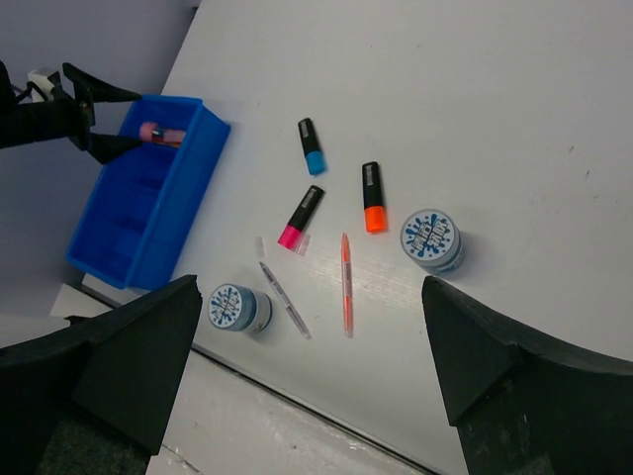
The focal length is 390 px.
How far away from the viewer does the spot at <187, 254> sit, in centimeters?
About 69.1 centimeters.
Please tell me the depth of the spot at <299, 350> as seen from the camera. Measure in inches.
It's 21.4 inches away.
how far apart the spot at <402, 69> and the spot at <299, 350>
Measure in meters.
roughly 0.447 meters
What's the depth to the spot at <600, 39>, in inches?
It's 18.7 inches away.
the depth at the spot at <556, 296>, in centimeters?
It's about 42.2 centimeters away.
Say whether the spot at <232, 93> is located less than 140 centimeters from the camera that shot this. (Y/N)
Y
